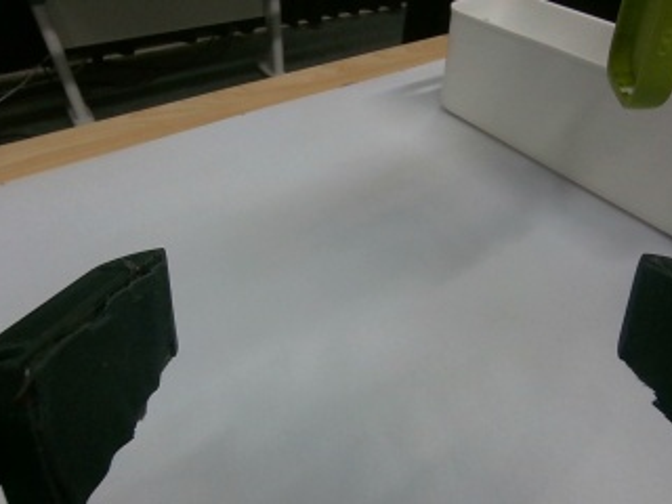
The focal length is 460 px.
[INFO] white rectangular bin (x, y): (635,127)
